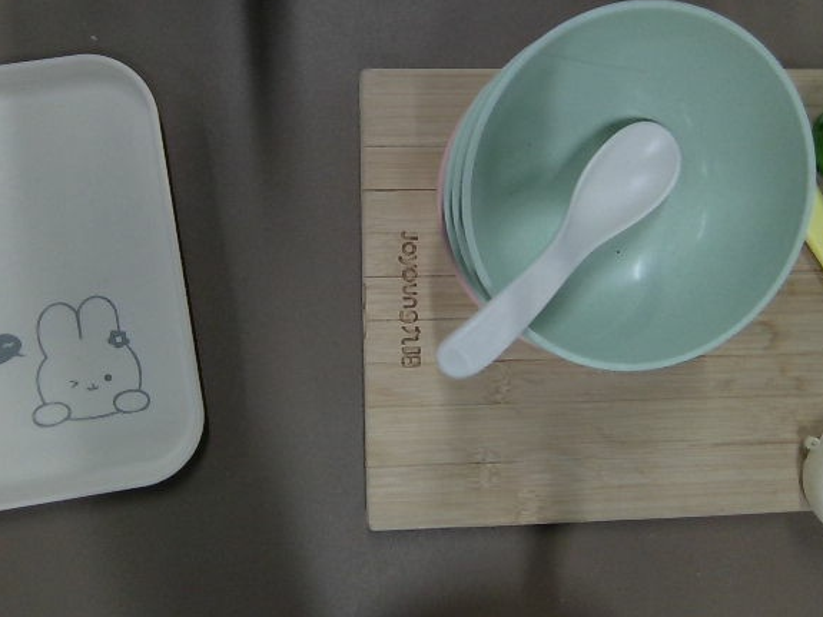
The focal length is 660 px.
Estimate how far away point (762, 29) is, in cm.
36.8
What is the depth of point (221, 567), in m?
0.344
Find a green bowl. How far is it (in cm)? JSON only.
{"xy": [664, 292], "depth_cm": 28.5}
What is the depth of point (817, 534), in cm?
36.0
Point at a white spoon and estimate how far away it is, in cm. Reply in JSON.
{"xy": [626, 181], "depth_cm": 28.1}
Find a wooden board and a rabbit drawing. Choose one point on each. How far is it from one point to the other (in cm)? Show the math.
Wooden board: at (537, 440), depth ≈ 34.4 cm
Rabbit drawing: at (89, 374), depth ≈ 34.3 cm
Difference in the image plane ≈ 23.5 cm
Depth difference = 34.4 - 34.3 = 0.1 cm
Distance = √(difference in the image plane² + depth difference²) = √(23.5² + 0.1²) = 23.5 cm
